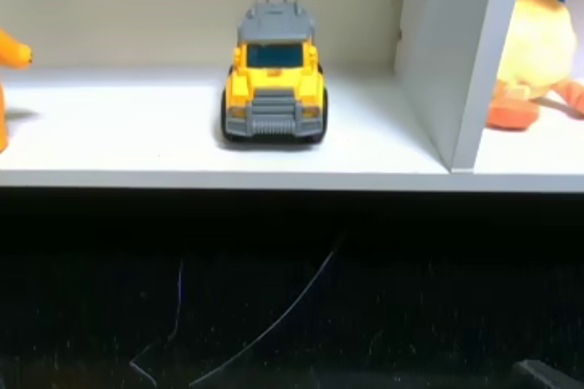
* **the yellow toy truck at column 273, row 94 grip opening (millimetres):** 54
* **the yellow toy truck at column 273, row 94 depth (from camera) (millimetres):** 294
